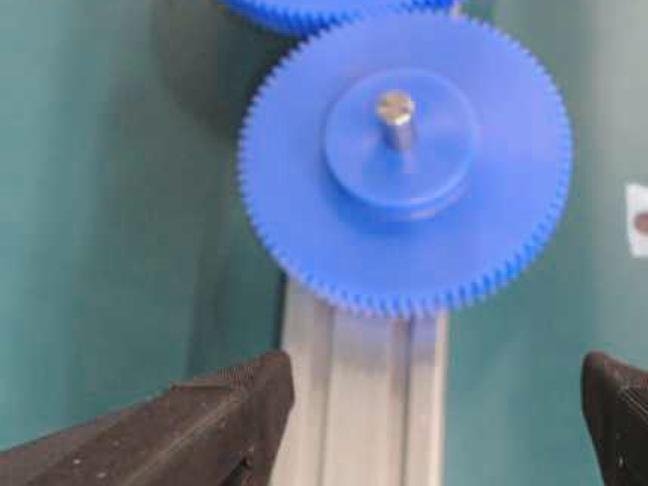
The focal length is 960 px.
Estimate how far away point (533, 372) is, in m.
0.38
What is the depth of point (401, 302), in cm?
33.7
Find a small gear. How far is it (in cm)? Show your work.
Position in the image: (404, 150)
Opposite edges: (239, 165), (570, 165)
Size in pixels = 570 − 239 = 331 px
True size ≈ 12.1 cm
Depth = focal length × true size ÷ size in pixels = 960 × 12.1 ÷ 331 = 35.1 cm
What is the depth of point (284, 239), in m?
0.34
